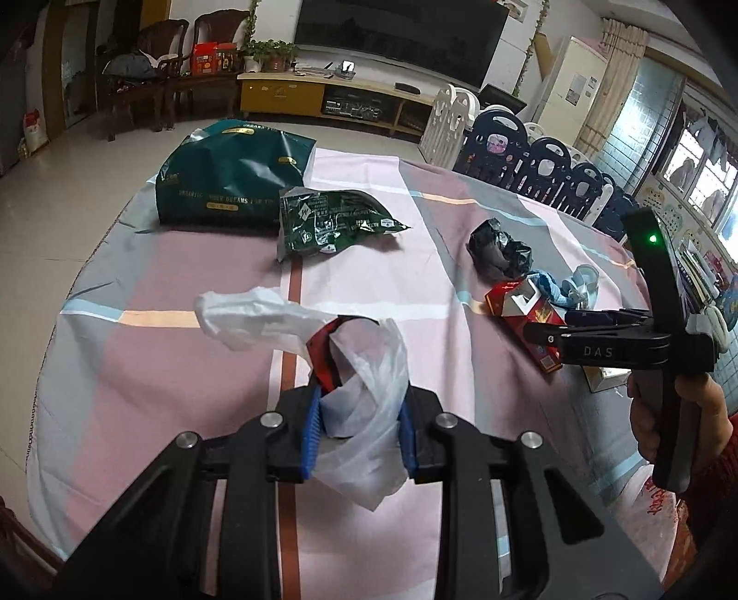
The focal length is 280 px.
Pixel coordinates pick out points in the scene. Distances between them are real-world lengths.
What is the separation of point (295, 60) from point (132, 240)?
2.30m

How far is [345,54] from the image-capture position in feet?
5.61

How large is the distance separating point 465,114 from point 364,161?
122.1 centimetres

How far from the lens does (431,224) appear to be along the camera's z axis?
330 millimetres

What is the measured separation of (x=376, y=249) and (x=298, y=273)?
0.08m

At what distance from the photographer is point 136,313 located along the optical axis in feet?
0.56

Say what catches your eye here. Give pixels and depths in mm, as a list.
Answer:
- thin white bag (295, 323): 111 mm

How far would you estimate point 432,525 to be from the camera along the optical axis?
11.8 cm

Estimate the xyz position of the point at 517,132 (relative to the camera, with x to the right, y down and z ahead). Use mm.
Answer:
(847, -868, 1136)

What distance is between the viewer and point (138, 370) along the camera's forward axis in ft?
0.47

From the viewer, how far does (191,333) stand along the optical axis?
0.18 meters

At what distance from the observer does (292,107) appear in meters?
1.71

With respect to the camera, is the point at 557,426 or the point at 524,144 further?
the point at 524,144

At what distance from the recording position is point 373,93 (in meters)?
1.72

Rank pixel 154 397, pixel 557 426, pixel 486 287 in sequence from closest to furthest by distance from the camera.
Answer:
1. pixel 154 397
2. pixel 557 426
3. pixel 486 287

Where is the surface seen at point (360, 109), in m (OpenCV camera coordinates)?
(0.026, -1.413, 1.804)

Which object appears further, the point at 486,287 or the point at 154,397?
the point at 486,287

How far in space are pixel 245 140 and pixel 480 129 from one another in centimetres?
139.1
